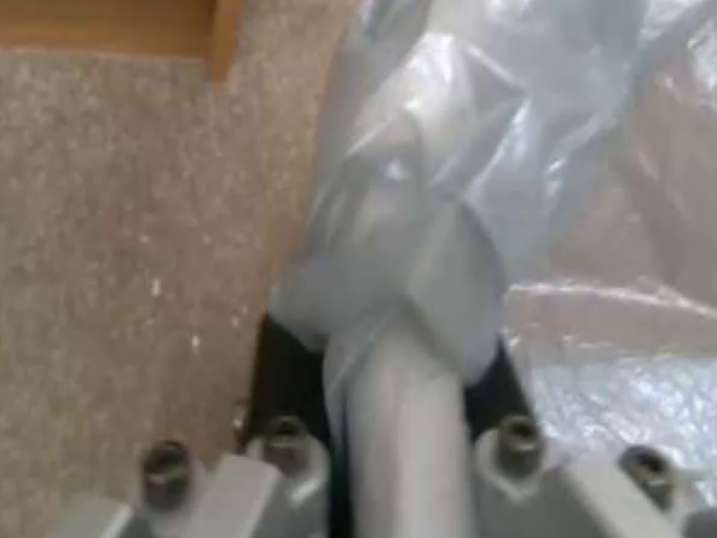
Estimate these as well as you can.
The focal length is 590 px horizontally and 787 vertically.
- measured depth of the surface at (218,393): 33.7 centimetres
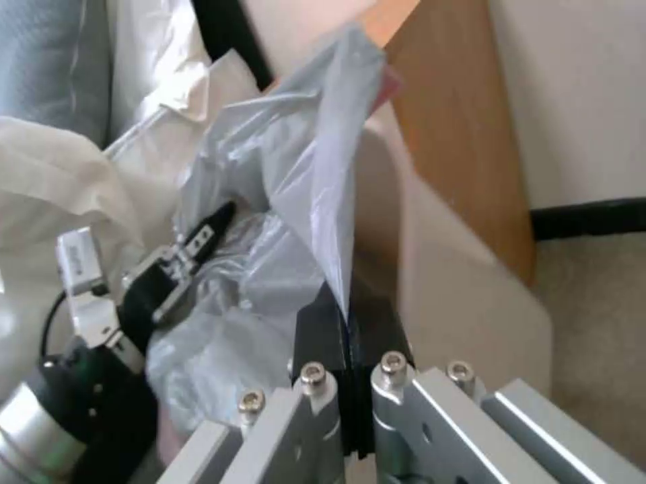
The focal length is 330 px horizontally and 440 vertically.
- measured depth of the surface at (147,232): 53.0 centimetres
